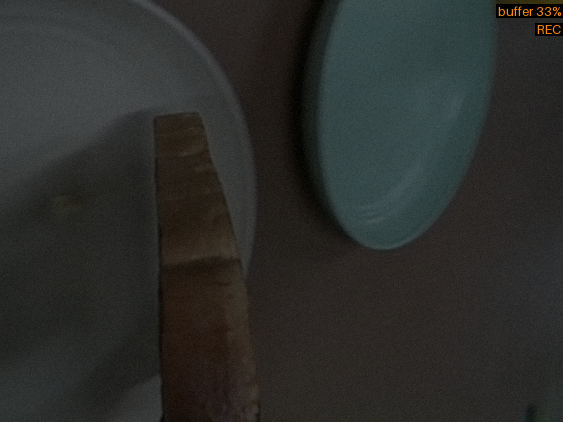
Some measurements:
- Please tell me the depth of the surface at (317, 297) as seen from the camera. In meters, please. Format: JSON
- {"estimate_m": 0.424}
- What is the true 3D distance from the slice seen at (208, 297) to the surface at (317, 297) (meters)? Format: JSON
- {"estimate_m": 0.296}
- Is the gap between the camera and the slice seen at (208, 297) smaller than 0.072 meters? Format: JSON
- {"estimate": false}
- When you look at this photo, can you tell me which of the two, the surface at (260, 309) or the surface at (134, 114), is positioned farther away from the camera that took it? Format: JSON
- {"estimate": "surface at (260, 309)"}
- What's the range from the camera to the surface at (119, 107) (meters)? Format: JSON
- {"estimate_m": 0.264}
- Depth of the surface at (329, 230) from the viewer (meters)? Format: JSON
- {"estimate_m": 0.416}
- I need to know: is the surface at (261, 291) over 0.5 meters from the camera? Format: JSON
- {"estimate": false}
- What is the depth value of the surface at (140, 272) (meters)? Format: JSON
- {"estimate_m": 0.294}
